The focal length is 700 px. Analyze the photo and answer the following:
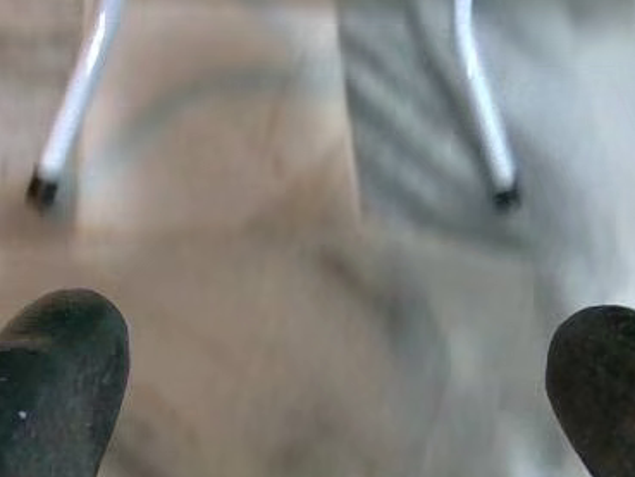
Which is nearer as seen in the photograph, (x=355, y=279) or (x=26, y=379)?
(x=26, y=379)

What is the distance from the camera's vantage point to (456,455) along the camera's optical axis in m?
0.687

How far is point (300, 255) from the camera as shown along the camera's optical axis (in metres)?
0.724

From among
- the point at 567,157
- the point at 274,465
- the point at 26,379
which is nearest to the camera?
the point at 26,379

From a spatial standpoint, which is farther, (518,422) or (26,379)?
(518,422)

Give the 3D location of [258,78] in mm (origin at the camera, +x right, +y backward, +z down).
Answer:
(-66, -794, -180)

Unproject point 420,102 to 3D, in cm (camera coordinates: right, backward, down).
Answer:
(12.0, -82.5, -15.7)

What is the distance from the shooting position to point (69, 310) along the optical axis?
87mm

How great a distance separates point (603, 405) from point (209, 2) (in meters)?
0.798

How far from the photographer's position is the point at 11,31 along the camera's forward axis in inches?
29.18

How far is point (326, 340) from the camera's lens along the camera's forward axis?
0.695m

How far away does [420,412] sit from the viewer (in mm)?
692

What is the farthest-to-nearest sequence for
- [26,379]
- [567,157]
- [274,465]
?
[567,157] → [274,465] → [26,379]

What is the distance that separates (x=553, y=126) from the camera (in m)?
0.855

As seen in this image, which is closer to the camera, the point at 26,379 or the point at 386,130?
the point at 26,379

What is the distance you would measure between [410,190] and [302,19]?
0.242 m

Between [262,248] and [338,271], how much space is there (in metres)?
0.082

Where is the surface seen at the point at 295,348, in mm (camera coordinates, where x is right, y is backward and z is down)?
(-22, -684, 110)

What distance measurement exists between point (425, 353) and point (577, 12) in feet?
1.673

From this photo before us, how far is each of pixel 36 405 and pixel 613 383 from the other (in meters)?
0.067

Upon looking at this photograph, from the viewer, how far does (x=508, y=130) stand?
0.838m

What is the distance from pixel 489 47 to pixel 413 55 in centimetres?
10.1

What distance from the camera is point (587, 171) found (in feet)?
2.777
